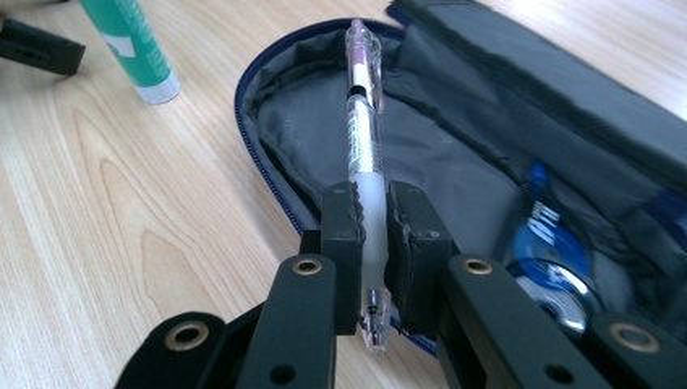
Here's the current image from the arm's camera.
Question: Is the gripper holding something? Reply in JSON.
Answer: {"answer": "yes"}

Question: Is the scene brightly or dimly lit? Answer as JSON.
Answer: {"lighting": "bright"}

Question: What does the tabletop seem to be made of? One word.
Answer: Wood

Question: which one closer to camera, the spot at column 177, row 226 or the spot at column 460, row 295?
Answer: The spot at column 460, row 295.

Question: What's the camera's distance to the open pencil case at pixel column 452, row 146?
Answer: 19.8 cm.

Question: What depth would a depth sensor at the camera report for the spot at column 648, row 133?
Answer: 16.5 cm.

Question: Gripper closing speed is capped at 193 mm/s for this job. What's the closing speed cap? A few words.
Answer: 193 mm/s

